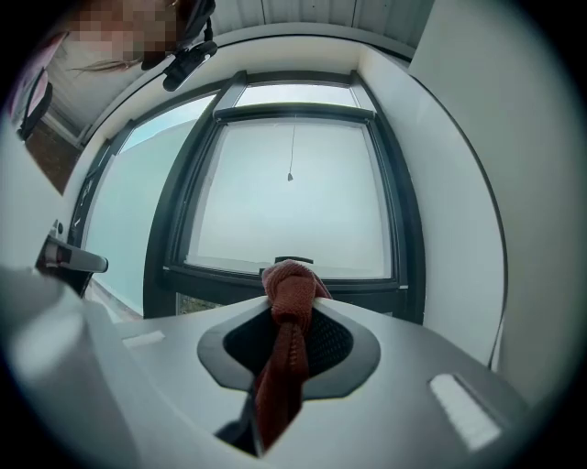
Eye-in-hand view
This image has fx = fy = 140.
Give me the range from the camera to the spot at pixel (364, 188). Answer in cm. Digits only.
Answer:
52.7
If you measured from the camera, how much farther would the spot at pixel (364, 268) be than the spot at pixel (406, 272) in cm? Digits only.
Answer:
9.6
Compute the depth of the spot at pixel (422, 234) in camera coordinates. Answer in cm. Digits only.
Answer:
35.6
Checking: how far is the spot at pixel (306, 239) from my camera right now in cm? Digits only.
Answer:
48.4
what depth is the spot at pixel (374, 143) at
Answer in cm. Digits only.
Answer:
51.1
Please report the distance between the lens and the spot at pixel (393, 141). Answer in cm. Digits only.
Answer:
45.3
